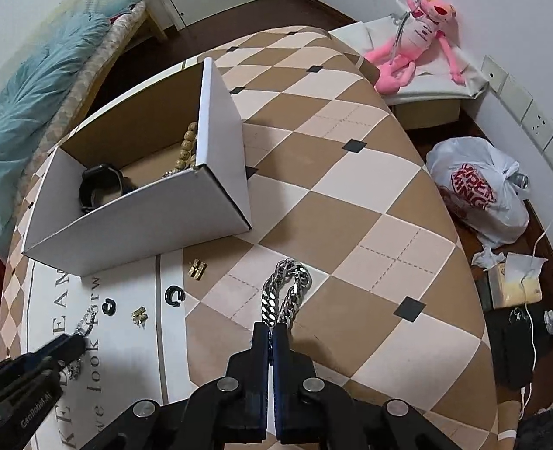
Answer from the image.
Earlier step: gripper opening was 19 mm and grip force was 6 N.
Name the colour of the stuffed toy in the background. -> The stuffed toy is pink.
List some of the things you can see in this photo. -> There is an open box, a silver chain, small black rings, a stuffed toy, a plastic bag and wall sockets.
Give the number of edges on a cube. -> Twelve edges
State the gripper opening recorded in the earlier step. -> The gripper opening was 19 mm.
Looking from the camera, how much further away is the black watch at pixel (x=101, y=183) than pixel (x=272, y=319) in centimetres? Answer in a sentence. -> The black watch at pixel (x=101, y=183) is 8.2cm farther back.
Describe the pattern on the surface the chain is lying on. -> It has a pattern of diamonds with thin dashed lines crossing some of them.
